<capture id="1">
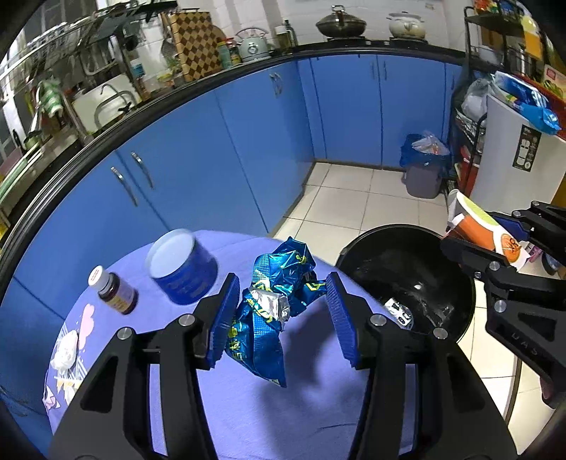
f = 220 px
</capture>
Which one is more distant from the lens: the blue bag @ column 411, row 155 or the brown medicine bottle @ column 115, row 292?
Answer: That's the blue bag.
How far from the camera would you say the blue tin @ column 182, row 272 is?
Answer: The camera is 20.0 centimeters from the blue tin @ column 182, row 272.
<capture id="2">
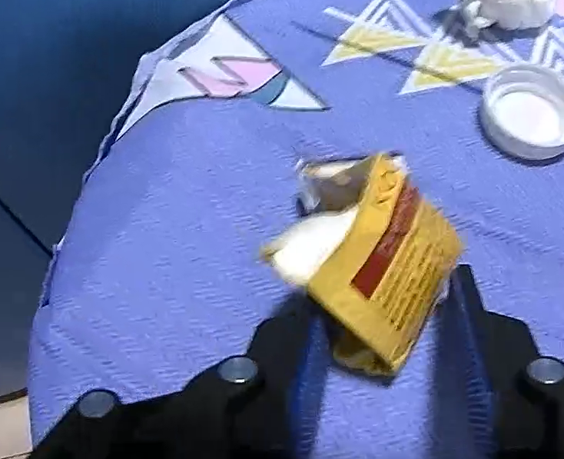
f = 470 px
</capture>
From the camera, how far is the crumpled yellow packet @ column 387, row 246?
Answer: Somewhere near 10.4 centimeters.
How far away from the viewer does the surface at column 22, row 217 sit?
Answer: I'd estimate 41.4 centimeters.
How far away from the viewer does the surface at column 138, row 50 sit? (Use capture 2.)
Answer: Roughly 32.8 centimeters from the viewpoint.
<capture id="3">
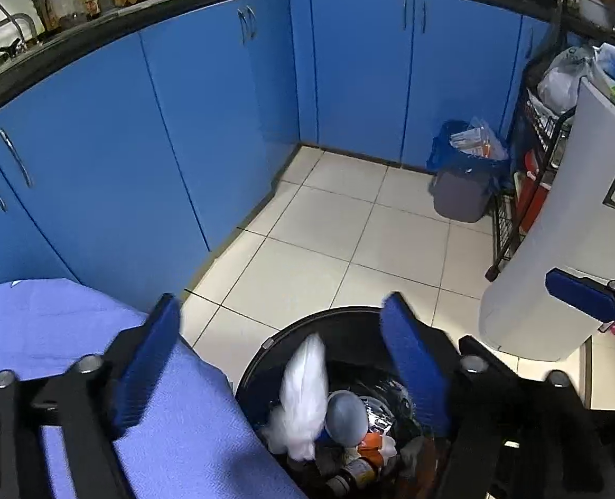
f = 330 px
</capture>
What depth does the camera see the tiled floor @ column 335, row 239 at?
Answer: 108.1 centimeters from the camera.
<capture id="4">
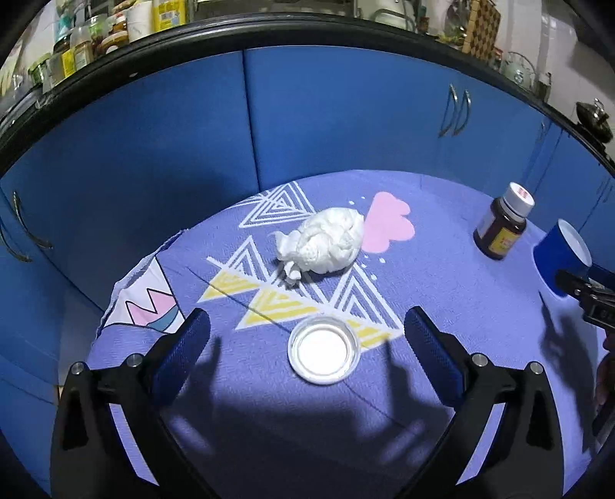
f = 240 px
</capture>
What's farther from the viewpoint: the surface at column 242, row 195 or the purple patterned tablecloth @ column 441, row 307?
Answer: The surface at column 242, row 195 is the farther one.
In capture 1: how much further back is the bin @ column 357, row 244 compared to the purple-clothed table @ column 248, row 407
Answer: by 17.9 centimeters
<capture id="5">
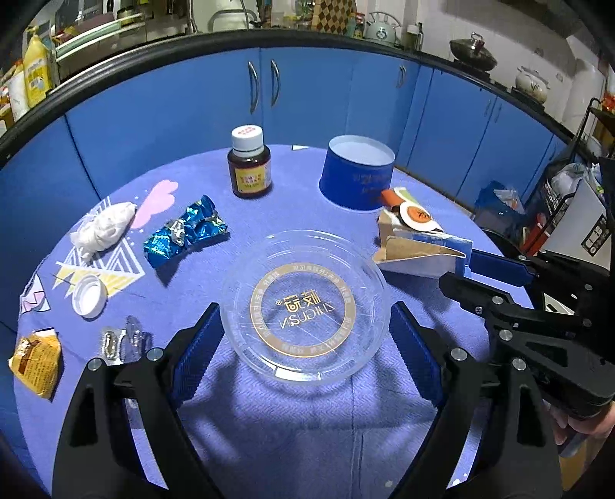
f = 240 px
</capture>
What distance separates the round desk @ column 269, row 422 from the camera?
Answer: About 11.1 centimeters from the camera.
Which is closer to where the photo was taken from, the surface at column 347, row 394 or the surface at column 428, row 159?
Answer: The surface at column 347, row 394 is in front.
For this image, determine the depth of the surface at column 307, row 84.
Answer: 49.1 centimeters, roughly.
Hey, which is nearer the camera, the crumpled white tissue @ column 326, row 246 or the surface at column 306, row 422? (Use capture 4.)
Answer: The surface at column 306, row 422 sits closer.
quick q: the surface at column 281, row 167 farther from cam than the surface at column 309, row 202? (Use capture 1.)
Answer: no
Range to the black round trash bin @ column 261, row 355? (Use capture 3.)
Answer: It's roughly 28.7 centimeters from the lens.
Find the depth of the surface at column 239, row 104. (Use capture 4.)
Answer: 21.3 centimeters from the camera.
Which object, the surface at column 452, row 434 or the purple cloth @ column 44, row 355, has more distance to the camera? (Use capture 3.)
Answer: Probably the purple cloth @ column 44, row 355.
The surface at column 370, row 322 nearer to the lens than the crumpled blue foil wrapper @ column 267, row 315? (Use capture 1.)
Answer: yes
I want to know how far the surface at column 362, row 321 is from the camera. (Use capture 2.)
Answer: Maybe 10.1 centimeters.
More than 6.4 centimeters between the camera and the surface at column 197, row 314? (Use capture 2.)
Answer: yes
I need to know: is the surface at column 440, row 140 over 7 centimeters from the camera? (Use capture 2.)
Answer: yes
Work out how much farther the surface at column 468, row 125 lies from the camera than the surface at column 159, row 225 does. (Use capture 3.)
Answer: 27.1 centimeters, approximately.
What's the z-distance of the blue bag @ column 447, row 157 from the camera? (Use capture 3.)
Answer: Somewhere near 97.3 centimeters.
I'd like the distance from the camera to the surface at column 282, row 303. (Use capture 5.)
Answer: It's about 12.3 centimeters away.
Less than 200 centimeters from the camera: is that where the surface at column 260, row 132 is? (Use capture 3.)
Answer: yes
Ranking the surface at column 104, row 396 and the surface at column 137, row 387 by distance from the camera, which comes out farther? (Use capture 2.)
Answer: Looks like the surface at column 137, row 387.
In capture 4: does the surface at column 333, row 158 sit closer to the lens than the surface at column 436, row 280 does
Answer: no
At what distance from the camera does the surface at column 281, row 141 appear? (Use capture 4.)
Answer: 26.8 centimeters, roughly.
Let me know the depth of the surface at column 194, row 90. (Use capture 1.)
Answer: Estimated at 49.9 centimeters.
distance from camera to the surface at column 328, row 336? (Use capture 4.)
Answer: Roughly 13.0 centimeters from the viewpoint.
